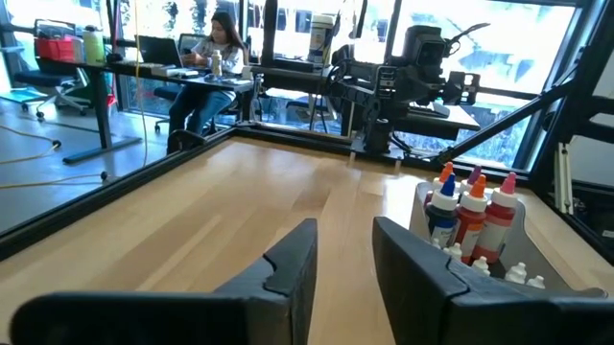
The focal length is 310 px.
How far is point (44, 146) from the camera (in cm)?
242.5
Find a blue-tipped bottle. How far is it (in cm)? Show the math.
Pixel: (439, 210)
Edge pixels: (425, 209), (455, 211)
Span in pixels = sqrt((455 - 425)^2 + (211 - 209)^2) = 30 px
Real span: about 3.5 cm
Distance from the camera = focal length * real span / span in pixels = 310 * 3.5 / 30 = 36.2 cm
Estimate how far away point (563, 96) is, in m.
0.60
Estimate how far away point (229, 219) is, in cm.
42.4
